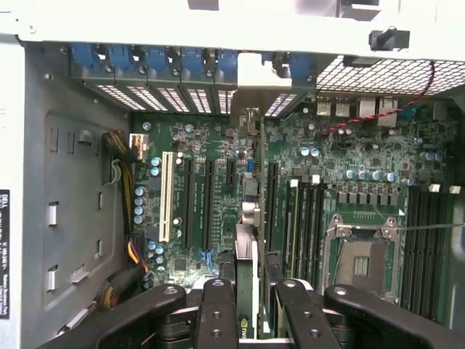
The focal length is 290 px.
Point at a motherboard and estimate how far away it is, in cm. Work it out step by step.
Position in the image: (341, 185)
Edges: (135, 200), (446, 204)
Size in the image = √((446 - 135)² + (204 - 200)²) = 311 px
Real size ≈ 31.0 cm
Distance = focal length × real size / size in the image = 290 × 31.0 / 311 = 28.9 cm
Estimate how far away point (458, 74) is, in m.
0.19
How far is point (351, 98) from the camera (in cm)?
26.0
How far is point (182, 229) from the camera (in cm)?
28.1
